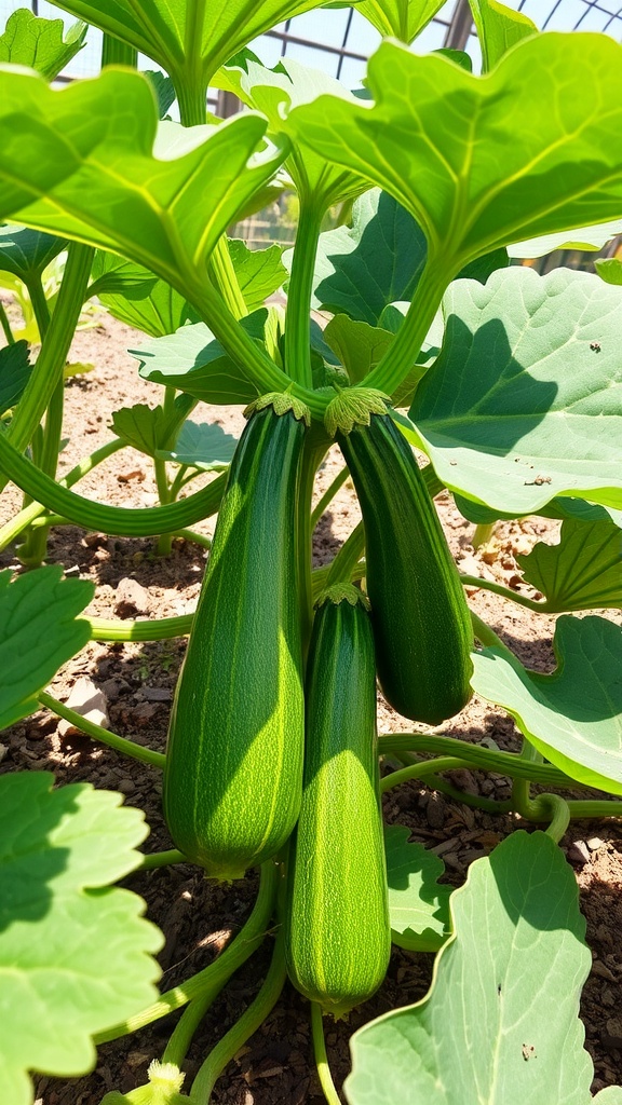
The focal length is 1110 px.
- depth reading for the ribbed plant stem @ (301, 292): 585 millimeters.
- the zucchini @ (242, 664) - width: 53 millimeters.
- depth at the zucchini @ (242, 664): 497 millimeters.
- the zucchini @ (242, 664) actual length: 219 millimeters.
